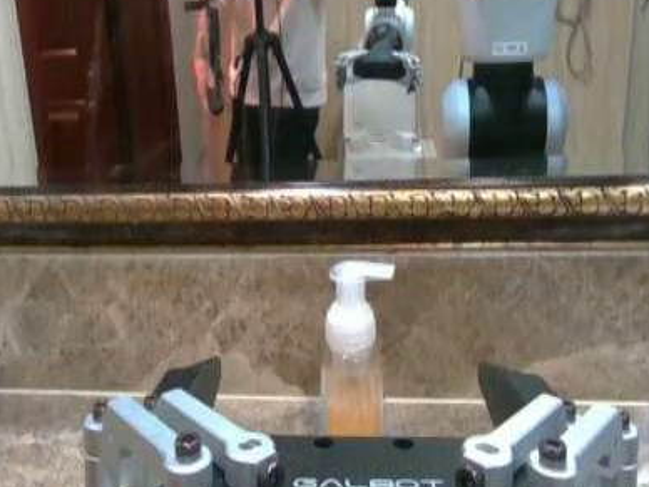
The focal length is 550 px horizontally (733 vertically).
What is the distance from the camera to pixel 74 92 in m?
1.835

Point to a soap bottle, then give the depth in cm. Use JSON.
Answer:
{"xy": [352, 348], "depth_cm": 44.0}

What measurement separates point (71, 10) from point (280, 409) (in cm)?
161.3

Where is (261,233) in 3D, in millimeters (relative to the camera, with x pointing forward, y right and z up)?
(537, -63, 8)

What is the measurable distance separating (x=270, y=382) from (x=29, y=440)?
0.238 m

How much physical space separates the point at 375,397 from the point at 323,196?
150 mm

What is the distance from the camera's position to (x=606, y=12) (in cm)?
190.6

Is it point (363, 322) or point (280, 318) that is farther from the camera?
point (280, 318)

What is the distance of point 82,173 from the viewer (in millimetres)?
1887

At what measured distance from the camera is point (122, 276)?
560 mm

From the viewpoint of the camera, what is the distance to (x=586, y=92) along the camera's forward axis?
7.110ft

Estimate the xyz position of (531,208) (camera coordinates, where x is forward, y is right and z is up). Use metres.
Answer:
(0.502, 0.191, 0.025)

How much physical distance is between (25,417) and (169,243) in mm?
205

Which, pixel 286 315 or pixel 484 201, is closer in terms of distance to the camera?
pixel 484 201

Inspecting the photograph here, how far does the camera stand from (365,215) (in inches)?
20.24

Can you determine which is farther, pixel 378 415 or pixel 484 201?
pixel 484 201

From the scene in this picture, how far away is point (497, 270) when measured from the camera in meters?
0.531

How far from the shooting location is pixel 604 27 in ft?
6.347
